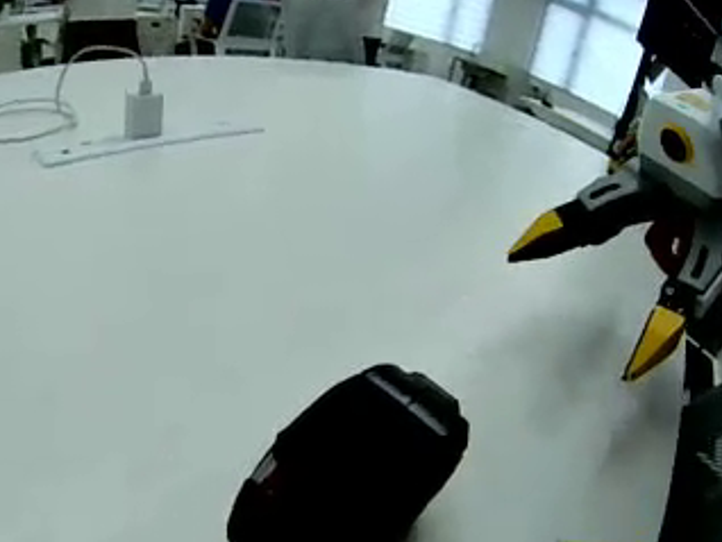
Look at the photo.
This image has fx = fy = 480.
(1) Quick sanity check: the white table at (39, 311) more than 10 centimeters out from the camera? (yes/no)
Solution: Yes
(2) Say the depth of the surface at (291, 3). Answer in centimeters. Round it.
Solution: Approx. 144 centimeters
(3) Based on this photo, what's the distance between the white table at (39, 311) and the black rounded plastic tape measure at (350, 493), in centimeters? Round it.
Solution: Approx. 22 centimeters
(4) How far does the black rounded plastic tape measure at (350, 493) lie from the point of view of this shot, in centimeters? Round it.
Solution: Approx. 12 centimeters
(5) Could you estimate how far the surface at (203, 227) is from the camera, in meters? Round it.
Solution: Approx. 0.36 meters
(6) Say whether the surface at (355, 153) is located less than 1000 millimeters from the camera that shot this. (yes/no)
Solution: Yes
